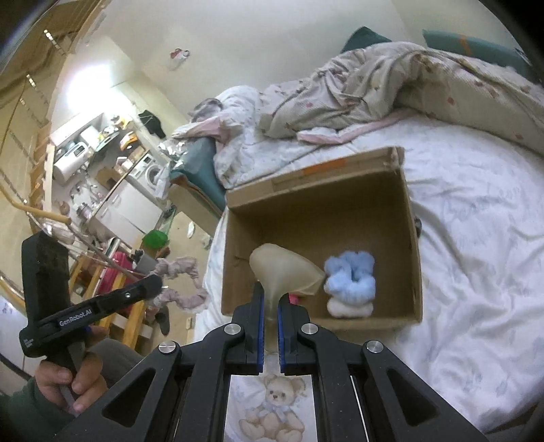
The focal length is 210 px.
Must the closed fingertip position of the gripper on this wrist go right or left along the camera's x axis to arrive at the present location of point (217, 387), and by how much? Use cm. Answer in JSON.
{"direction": "left", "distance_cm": 1.7}

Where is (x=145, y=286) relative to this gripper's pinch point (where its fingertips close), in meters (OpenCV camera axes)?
(-0.121, 0.012, 0.041)

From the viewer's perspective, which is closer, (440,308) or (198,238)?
(440,308)

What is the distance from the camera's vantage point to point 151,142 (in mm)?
2596

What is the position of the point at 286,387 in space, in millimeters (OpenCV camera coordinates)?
(25, 233, 260)

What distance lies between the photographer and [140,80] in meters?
2.22

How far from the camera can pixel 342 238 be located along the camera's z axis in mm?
332

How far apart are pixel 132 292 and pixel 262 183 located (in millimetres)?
368

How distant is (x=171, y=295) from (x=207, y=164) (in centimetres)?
62.3

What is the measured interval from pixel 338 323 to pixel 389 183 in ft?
0.63

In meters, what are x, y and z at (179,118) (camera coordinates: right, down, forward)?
(-1.545, -1.982, 2.883)

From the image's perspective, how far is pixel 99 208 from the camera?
1.82 m

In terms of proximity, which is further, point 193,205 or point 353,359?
point 193,205

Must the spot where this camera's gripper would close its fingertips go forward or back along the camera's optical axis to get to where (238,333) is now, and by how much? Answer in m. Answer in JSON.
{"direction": "back", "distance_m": 0.054}

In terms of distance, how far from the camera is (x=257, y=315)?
0.09 meters

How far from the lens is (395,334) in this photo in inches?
9.06

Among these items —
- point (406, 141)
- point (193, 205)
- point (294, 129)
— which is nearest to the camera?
point (406, 141)

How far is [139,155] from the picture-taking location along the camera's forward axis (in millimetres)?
2458

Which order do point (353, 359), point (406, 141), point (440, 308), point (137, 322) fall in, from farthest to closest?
1. point (137, 322)
2. point (406, 141)
3. point (440, 308)
4. point (353, 359)

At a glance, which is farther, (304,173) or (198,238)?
(198,238)

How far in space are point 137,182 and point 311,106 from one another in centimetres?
259.5

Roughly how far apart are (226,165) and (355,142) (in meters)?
0.44

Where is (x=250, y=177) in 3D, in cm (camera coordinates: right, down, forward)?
(-7.1, -20.4, 71.7)

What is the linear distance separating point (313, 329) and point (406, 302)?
24.8 centimetres

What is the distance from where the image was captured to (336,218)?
347 millimetres

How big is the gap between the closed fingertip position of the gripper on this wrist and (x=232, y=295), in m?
0.22

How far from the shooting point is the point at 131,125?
2.28 metres
